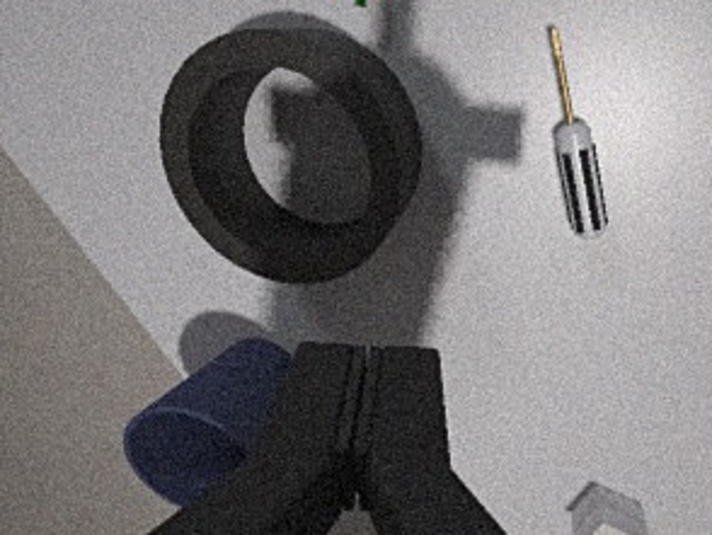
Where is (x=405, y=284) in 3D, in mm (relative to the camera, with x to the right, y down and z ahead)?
(29, 10, 280)

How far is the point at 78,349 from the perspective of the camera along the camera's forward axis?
52.95 inches

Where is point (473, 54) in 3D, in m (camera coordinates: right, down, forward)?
(0.052, -0.089, 0.228)

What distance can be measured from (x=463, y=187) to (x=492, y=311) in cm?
6.7

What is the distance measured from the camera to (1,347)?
1.414 metres

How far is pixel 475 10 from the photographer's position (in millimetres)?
222

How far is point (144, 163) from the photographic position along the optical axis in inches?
11.73

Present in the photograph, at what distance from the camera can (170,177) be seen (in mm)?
239

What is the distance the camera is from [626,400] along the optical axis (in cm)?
26.8

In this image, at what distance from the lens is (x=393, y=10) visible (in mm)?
232

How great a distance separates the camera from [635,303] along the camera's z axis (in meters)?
0.246
